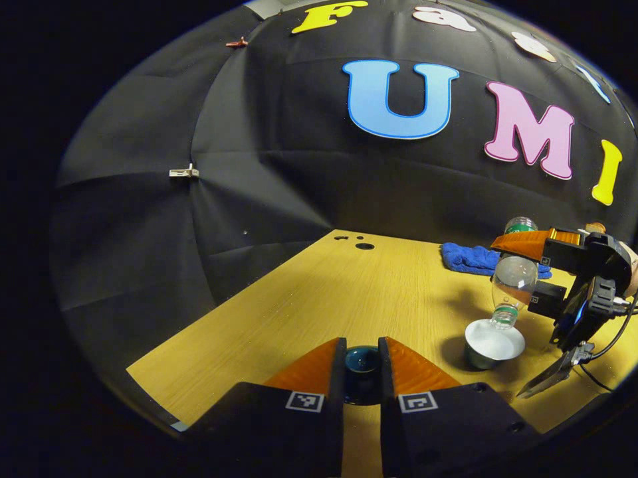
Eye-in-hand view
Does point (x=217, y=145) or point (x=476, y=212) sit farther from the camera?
point (x=217, y=145)

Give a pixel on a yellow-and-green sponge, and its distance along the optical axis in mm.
yellow-and-green sponge not visible

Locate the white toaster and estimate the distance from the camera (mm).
not found

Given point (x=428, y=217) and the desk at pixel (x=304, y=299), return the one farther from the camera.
point (x=428, y=217)

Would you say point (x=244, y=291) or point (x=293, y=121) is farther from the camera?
point (x=293, y=121)

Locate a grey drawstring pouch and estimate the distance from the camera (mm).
can't see any grey drawstring pouch

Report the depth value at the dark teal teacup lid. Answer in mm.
about 112 mm

